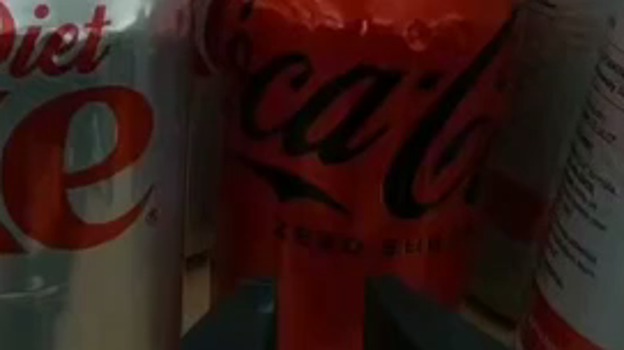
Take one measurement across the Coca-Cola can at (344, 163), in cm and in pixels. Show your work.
True span ≈ 5.4 cm
Edge pixels: (226, 147), (474, 181)
Apparent span = √((474 - 226)² + (181 - 147)²) = 250 px
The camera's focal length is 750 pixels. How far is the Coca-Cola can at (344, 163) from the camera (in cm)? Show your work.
Distance = focal length × true span / apparent span = 750 × 5.4 / 250 = 16.2 cm
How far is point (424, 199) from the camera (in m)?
0.155
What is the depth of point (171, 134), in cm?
14.1
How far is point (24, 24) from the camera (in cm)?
11.4
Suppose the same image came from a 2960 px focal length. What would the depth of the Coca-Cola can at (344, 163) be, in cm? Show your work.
Distance = focal length × true span / apparent span = 2960 × 5.4 / 250 = 63.9 cm
